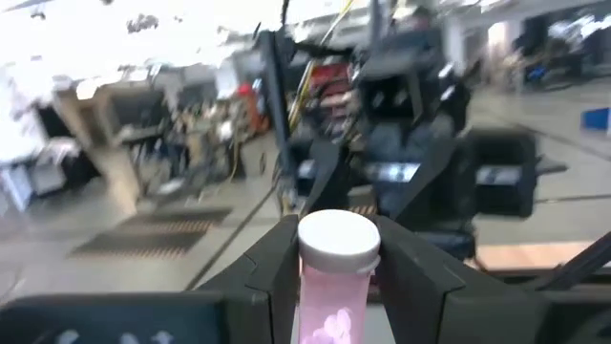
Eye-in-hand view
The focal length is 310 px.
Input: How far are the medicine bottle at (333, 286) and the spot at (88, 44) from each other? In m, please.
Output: My estimate is 4.9 m.
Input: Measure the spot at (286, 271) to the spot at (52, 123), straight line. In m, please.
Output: Around 4.7 m.
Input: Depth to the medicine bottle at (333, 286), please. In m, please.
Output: That's 0.1 m.
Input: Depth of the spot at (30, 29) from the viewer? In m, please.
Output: It's 3.6 m away.
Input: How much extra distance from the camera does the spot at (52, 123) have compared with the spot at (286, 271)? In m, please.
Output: Looks like 3.5 m.
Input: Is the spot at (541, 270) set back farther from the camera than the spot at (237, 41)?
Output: no
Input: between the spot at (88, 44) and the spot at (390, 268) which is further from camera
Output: The farther one is the spot at (88, 44).
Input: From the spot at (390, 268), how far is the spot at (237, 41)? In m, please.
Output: Roughly 4.5 m.
